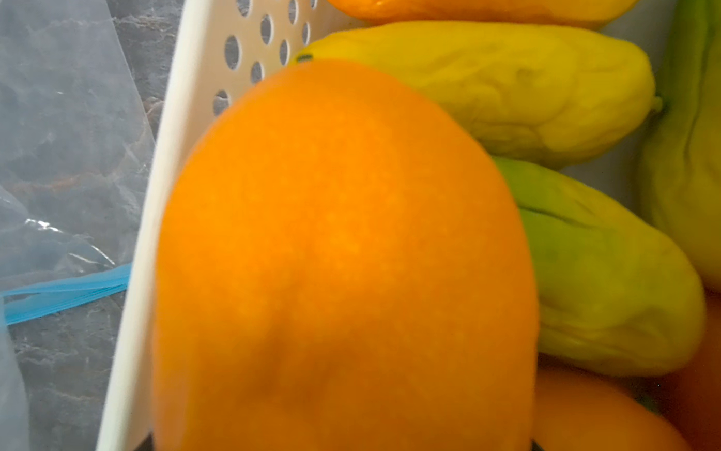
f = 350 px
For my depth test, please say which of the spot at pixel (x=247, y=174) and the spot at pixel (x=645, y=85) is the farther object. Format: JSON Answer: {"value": "spot at pixel (x=645, y=85)"}
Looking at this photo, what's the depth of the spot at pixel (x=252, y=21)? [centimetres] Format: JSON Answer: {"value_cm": 10.2}
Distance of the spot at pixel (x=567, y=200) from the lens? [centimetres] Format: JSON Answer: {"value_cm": 10.6}
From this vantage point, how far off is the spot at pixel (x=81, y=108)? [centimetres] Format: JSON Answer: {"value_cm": 17.3}
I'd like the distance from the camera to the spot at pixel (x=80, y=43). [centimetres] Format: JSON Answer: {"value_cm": 17.4}
